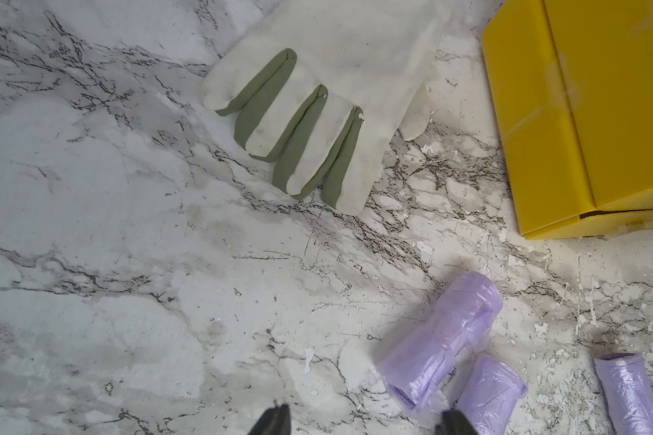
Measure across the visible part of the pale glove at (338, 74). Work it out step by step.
Actual span: about 13.7 cm
Opposite edges: (268, 16), (400, 125)
Span in pixels = sqrt((400 - 268)^2 + (125 - 16)^2) = 171 px
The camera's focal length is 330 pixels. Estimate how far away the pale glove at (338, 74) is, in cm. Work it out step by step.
Depth = focal length * actual span / span in pixels = 330 * 13.7 / 171 = 26.4 cm
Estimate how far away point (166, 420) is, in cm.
20.0
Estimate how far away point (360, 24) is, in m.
0.30
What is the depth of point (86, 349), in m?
0.20
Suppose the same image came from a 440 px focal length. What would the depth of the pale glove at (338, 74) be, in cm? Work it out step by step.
Depth = focal length * actual span / span in pixels = 440 * 13.7 / 171 = 35.3 cm
